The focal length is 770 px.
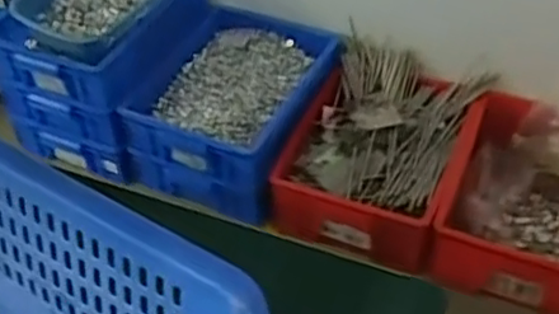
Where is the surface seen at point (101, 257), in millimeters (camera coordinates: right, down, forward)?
(-94, 53, 401)

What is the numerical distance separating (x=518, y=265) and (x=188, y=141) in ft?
2.139

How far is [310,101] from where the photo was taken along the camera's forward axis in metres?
1.650

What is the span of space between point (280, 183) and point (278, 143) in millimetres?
116

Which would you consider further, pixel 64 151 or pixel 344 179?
pixel 64 151

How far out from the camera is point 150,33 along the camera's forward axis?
5.614ft

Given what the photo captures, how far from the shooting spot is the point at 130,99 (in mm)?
1632

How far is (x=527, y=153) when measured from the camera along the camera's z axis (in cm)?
159.0

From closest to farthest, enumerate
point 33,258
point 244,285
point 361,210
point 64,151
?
1. point 244,285
2. point 33,258
3. point 361,210
4. point 64,151

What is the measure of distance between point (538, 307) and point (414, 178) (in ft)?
1.034

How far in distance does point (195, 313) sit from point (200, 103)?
49.93 inches

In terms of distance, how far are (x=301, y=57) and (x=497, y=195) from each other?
1.772 ft

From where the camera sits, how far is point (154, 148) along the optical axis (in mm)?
1580

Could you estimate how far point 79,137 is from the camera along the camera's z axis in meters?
1.671

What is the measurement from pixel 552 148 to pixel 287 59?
23.73 inches

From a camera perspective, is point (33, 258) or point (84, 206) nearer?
point (84, 206)

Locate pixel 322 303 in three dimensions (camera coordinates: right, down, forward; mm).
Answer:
(28, 98, 515)

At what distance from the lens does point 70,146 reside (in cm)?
171.0

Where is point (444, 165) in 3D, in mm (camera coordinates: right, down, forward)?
(325, 18, 1537)

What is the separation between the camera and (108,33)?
5.431ft

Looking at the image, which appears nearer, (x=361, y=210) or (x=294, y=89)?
(x=361, y=210)

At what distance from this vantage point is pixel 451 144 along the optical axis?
1.563m

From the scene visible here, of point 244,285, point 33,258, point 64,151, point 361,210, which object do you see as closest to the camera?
point 244,285
